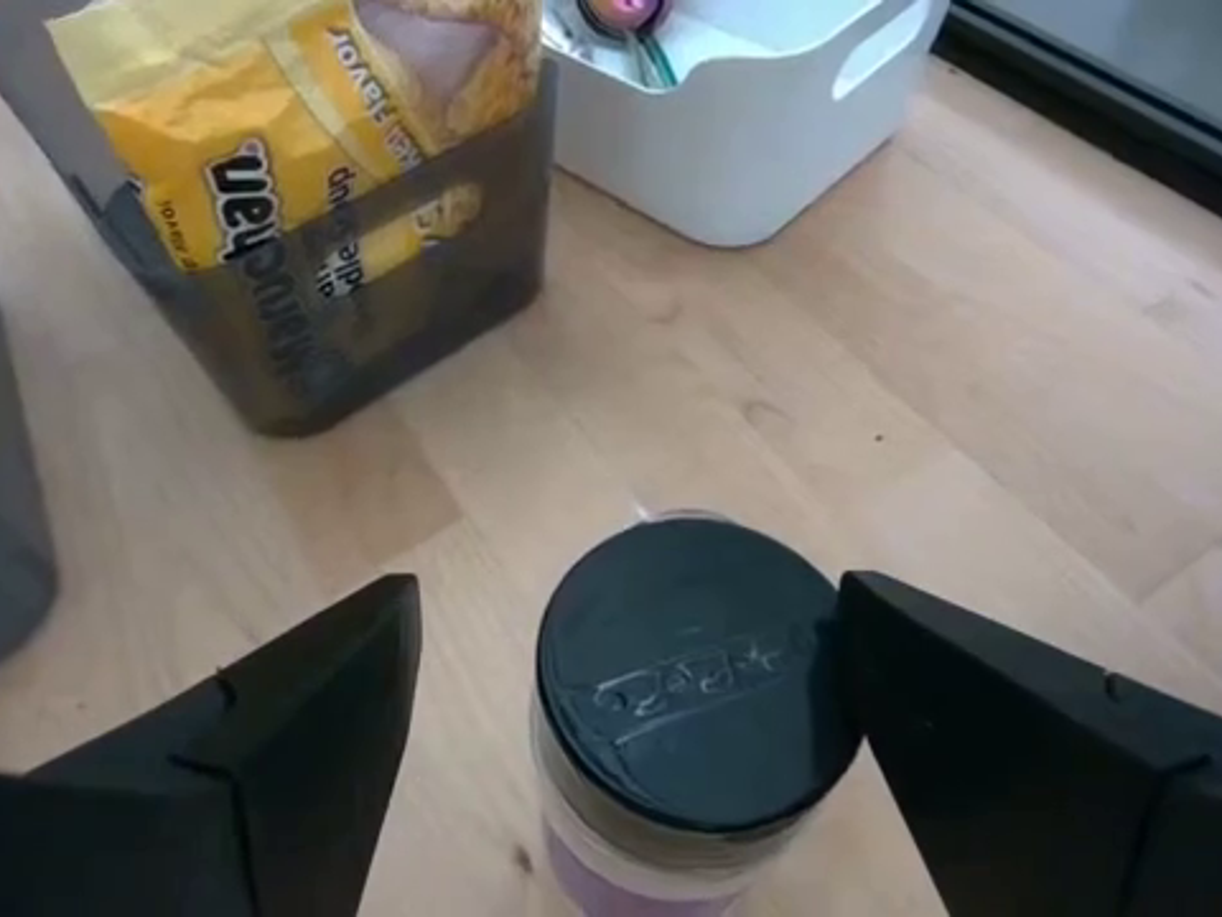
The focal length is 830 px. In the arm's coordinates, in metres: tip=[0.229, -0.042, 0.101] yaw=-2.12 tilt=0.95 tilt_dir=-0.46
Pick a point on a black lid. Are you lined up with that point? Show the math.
Black lid: at (686, 648)
Where the gripper would land if lowered vertically: (625, 603)
Offset right in the picture ≈ 0.008 m
Offset up in the picture ≈ -0.007 m
Picture right, in the arm's axes = (cos(yaw), sin(yaw)) = (cos(-2.12), sin(-2.12)) = (-0.522, -0.853)
Picture up, in the arm's axes = (-sin(yaw), cos(yaw)) = (0.853, -0.522)
Move = offset right · picture right + offset up · picture up = 0.008 · (-0.522, -0.853) + (-0.007) · (0.853, -0.522) = (-0.010, -0.003) m
Goal = tip + move = (0.229, -0.042) + (-0.010, -0.003) = (0.219, -0.045) m
Length of the move = √((-0.010)² + (-0.003)²) = 0.010 m
Lined up (within 0.02 m)? 0.010 < 0.02, so yes
